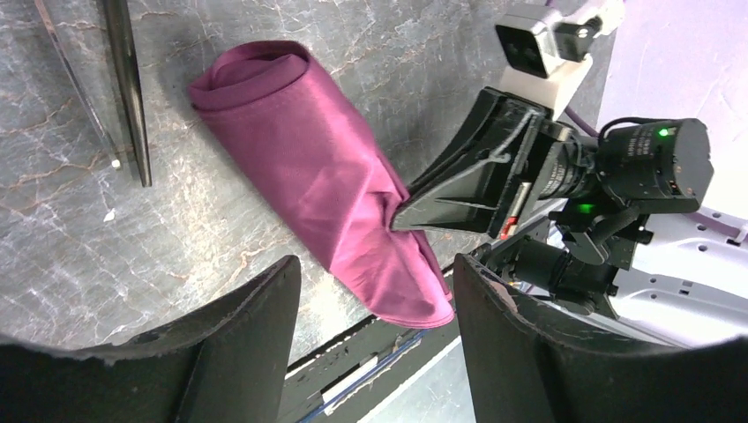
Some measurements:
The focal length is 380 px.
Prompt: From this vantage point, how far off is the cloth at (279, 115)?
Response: 19.1 centimetres.

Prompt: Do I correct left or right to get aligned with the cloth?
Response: Left.

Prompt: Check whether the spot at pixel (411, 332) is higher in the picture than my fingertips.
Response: No.

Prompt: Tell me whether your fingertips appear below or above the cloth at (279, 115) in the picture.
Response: Below.

